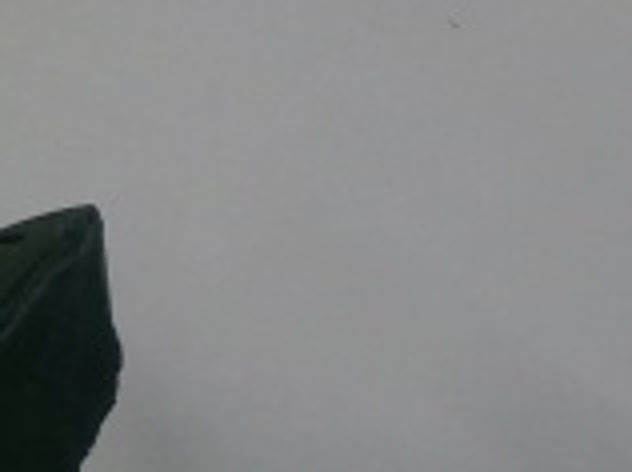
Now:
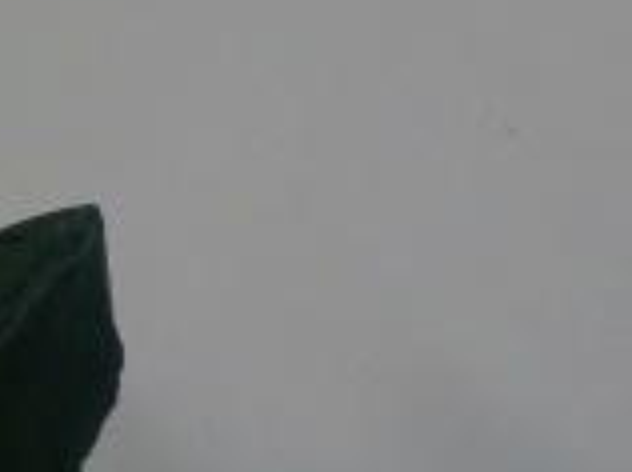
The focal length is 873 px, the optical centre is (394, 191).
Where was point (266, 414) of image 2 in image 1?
[172, 313]
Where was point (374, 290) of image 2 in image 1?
[299, 188]
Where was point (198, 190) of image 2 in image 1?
[113, 87]
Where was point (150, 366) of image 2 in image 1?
hidden
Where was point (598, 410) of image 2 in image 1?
[535, 309]
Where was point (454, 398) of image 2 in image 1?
[379, 297]
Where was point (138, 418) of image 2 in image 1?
hidden
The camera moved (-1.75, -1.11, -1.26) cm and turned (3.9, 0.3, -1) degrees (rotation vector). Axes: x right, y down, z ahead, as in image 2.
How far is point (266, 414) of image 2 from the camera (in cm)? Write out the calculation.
In image 1: (172, 313)
Lens distortion: small
Without the rotation = (172, 313) rotated by (-3.9, -0.3, 1) degrees = (162, 370)
Parallax in x = 162 - 266 = -104 px
Pixels from centre = 162 - 394 = -232 px
Depth = (focal length × move right - pixels from centre × move ahead) / parallax = (873 × (-1.75) - (-232) × (-1.26)) / (-104) = (-1527.75 - 292.32) / (-104) = -1820.07 / (-104) = 17.5 cm
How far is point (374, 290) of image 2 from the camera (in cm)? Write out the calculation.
In image 1: (299, 188)
Lens distortion: small
Without the rotation = (299, 188) rotated by (-3.9, -0.3, 1) degrees = (294, 246)
Parallax in x = 294 - 374 = -80 px
Pixels from centre = 294 - 394 = -100 px
Depth = (focal length × move right - pixels from centre × move ahead) / parallax = (873 × (-1.75) - (-100) × (-1.26)) / (-80) = (-1527.75 - 126) / (-80) = -1653.75 / (-80) = 20.7 cm
